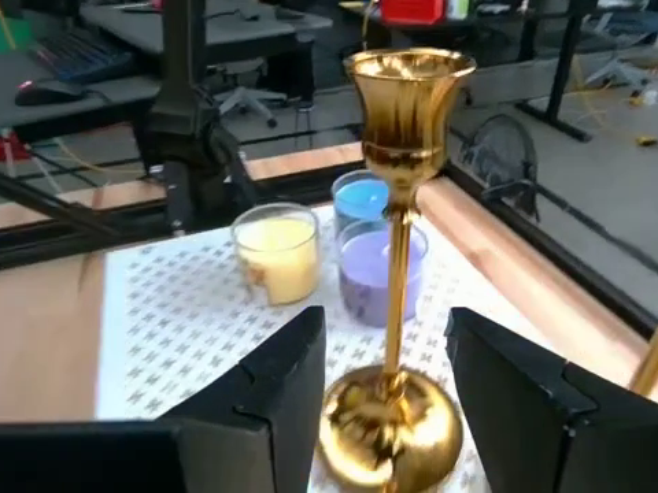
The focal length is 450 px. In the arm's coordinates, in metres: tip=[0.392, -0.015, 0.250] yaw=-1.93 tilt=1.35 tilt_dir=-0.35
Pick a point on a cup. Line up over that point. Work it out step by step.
Cup: pixel (411, 82)
Where the gripper would land: below the picture
Gap right in the picture ≈ 0.006 m
Gap up in the picture ≈ 0.026 m
Picture right, in the arm's axes = (cos(yaw), sin(yaw)) = (cos(-1.93), sin(-1.93)) = (-0.352, -0.936)
Picture up, in the arm's axes = (-sin(yaw), cos(yaw)) = (0.936, -0.352)
Move = gap right × picture right + gap up × picture up = 0.006 × (-0.352, -0.936) + 0.026 × (0.936, -0.352) = (0.022, -0.015) m
Target = tip + move = (0.392, -0.015) + (0.022, -0.015) = (0.414, -0.030) m
Length of the move = √(0.022² + (-0.015)²) = 0.027 m
Lined up already (within 0.02 m)? 0.027 ≥ 0.02, so no
